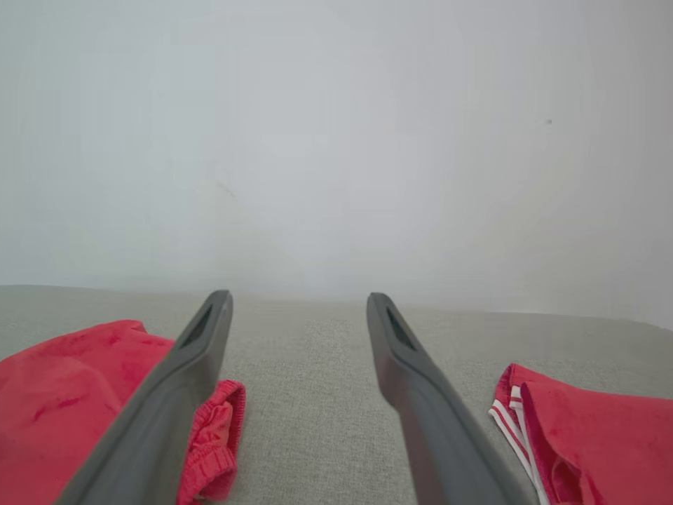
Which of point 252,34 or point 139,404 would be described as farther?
point 252,34

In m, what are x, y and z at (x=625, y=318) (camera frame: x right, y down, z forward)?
(0.551, 0.125, 0.694)

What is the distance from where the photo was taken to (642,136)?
1.818 feet

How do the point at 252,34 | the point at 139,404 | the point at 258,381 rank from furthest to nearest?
1. the point at 252,34
2. the point at 258,381
3. the point at 139,404

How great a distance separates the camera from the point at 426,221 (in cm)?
63.9

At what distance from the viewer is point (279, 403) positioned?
28.2 cm

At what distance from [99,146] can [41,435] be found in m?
0.60

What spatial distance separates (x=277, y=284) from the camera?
0.72 metres

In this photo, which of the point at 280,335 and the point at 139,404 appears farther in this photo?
the point at 280,335

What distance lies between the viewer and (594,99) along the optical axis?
53.7cm

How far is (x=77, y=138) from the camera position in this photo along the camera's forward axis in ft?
2.01

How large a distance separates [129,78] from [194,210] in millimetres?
257

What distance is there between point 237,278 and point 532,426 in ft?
1.95

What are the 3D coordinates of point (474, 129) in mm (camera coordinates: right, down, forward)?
(217, -196, 566)

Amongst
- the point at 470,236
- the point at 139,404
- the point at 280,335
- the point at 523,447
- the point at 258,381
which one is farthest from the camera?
the point at 470,236

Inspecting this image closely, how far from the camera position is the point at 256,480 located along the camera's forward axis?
0.22 meters

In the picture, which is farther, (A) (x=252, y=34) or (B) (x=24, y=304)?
(A) (x=252, y=34)

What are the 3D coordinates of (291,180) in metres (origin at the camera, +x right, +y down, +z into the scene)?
(-0.082, -0.131, 0.621)

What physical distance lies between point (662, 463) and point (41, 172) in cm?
96.9

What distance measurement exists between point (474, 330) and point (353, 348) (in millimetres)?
143

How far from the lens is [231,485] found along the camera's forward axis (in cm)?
21.9

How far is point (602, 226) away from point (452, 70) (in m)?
0.37

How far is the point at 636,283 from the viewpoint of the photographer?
0.66m
